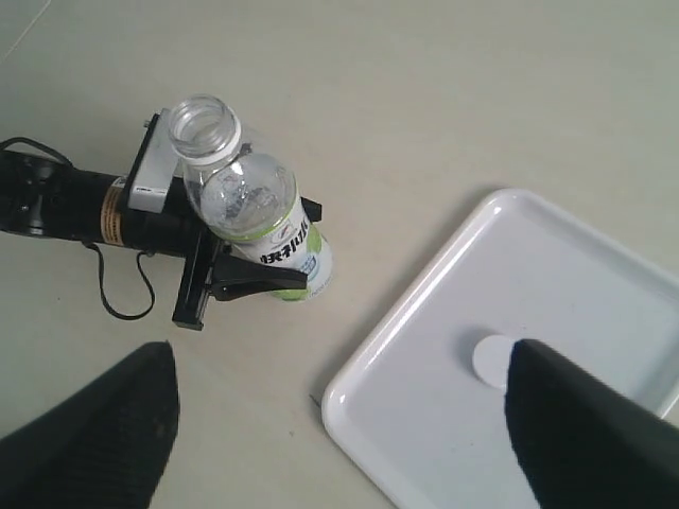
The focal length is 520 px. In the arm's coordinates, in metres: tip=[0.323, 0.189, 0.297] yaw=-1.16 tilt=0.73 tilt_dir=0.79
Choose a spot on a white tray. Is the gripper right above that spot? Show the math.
White tray: at (524, 270)
Going straight down, the gripper lands at: (457, 398)
Gap right in the image ≈ 0.060 m
Gap up in the image ≈ 0.102 m
Image right, in the arm's axes = (cos(yaw), sin(yaw)) = (cos(-1.16), sin(-1.16)) = (0.399, -0.917)
Image up, in the arm's axes = (-sin(yaw), cos(yaw)) = (0.917, 0.399)
Move = gap right × image right + gap up × image up = 0.060 × (0.399, -0.917) + 0.102 × (0.917, 0.399) = (0.117, -0.014) m
New position = tip + move = (0.323, 0.189) + (0.117, -0.014) = (0.440, 0.175) m
Distance to move = √(0.117² + (-0.014)²) = 0.118 m
Lined up (within 0.02 m)? 0.118 ≥ 0.02, so no
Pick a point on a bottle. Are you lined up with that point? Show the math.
Bottle: at (241, 191)
Going straight down, the gripper lands at: (457, 398)
Gap right in the image ≈ -0.097 m
Gap up in the image ≈ 0.108 m
Image right, in the arm's axes = (cos(yaw), sin(yaw)) = (cos(-1.16), sin(-1.16)) = (0.399, -0.917)
Image up, in the arm's axes = (-sin(yaw), cos(yaw)) = (0.917, 0.399)
Move = gap right × image right + gap up × image up = -0.097 × (0.399, -0.917) + 0.108 × (0.917, 0.399) = (0.060, 0.132) m
New position = tip + move = (0.323, 0.189) + (0.060, 0.132) = (0.383, 0.321) m
Distance to move = √(0.060² + 0.132²) = 0.145 m
Lined up (within 0.02 m)? 0.145 ≥ 0.02, so no
